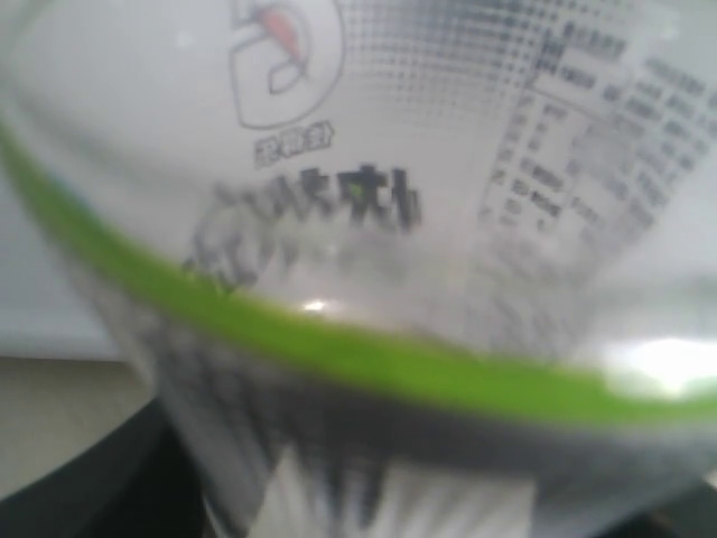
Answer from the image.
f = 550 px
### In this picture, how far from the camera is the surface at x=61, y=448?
Roughly 148 mm from the viewpoint.

